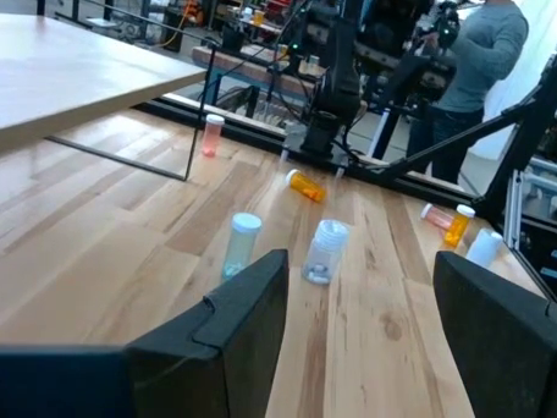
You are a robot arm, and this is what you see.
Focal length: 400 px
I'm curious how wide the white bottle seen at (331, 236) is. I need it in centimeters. 3.3 centimeters.
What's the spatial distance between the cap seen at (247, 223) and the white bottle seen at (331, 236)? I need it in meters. 0.086 meters.
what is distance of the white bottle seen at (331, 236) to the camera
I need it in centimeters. 39.4 centimeters.
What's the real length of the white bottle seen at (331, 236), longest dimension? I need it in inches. 2.7 inches.
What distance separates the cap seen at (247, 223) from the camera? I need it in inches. 14.0 inches.
